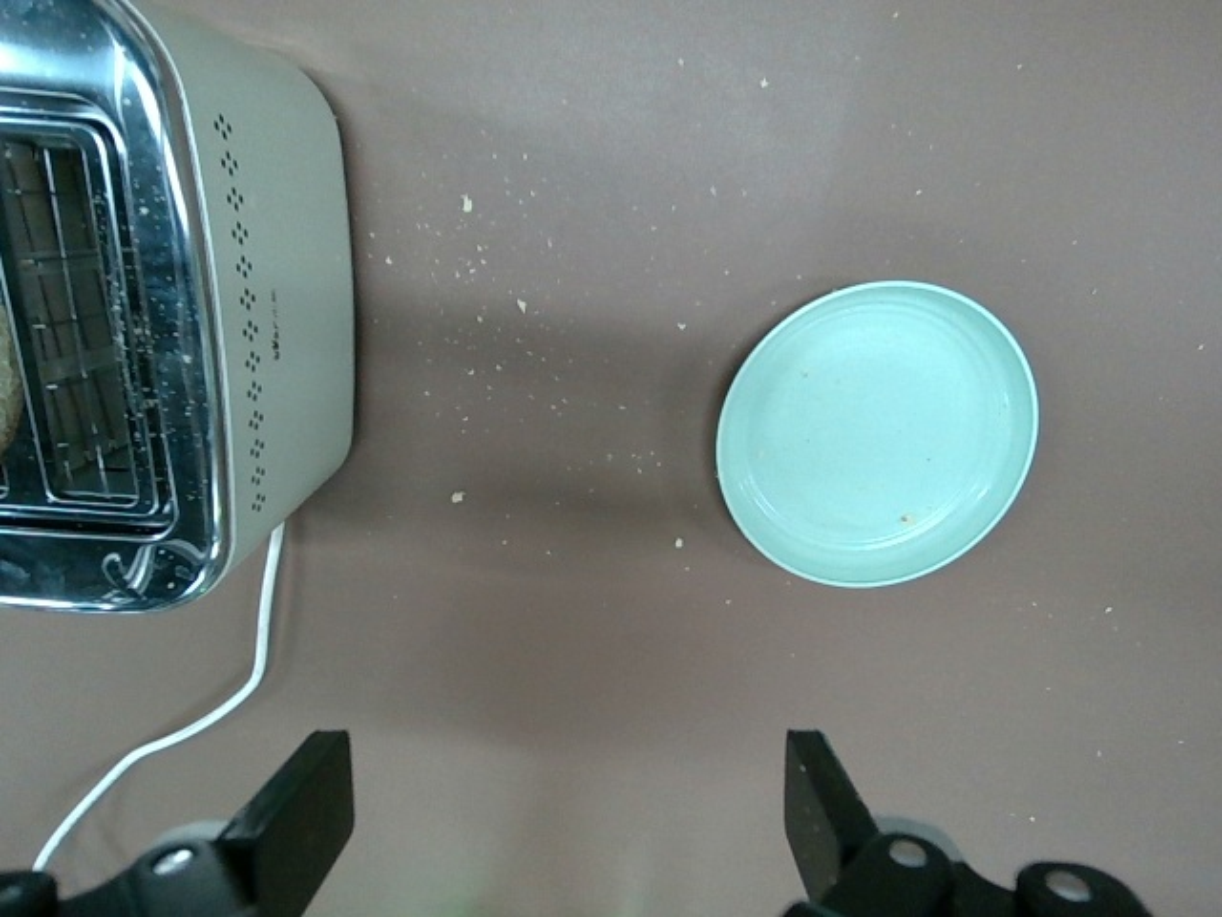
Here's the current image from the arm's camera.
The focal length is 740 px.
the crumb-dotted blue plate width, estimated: 202 mm
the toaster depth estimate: 265 mm
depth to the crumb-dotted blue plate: 473 mm
